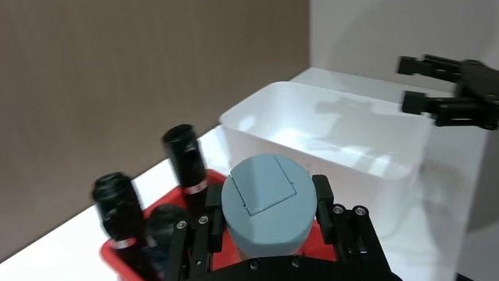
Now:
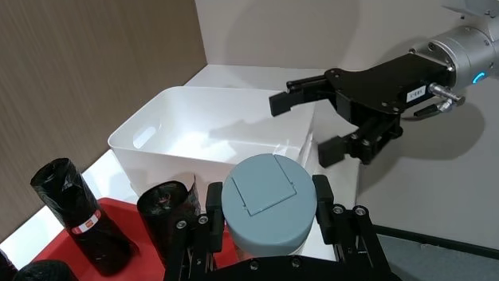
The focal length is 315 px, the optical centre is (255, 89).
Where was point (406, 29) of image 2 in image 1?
out of view
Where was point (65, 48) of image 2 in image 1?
[195, 31]
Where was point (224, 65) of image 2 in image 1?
[327, 70]
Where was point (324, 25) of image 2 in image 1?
[448, 41]
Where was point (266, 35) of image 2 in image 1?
[379, 45]
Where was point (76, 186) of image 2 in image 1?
[195, 151]
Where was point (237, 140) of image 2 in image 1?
[336, 145]
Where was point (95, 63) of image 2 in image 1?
[215, 48]
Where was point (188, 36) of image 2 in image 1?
[298, 36]
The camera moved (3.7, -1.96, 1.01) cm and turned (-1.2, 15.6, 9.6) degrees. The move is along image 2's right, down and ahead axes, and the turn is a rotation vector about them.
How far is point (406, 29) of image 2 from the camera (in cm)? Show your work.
Same point in image 1: out of view, so can't triangulate
Estimated depth ≈ 74.0 cm
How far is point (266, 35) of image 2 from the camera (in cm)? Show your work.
Same point in image 1: (379, 45)
Lens distortion: small
Without the rotation = (379, 45) rotated by (1.2, -15.6, -9.6) degrees = (279, 29)
Parallax in x = 279 - 266 = 13 px
Pixels from centre = 279 - 255 = 24 px
Depth = (focal length * move right - pixels from centre * move ahead) / parallax = (315 * 3.7 - 24 * 1.01) / 13 = (1165.5 - 24.24) / 13 = 1141.26 / 13 = 87.8 cm
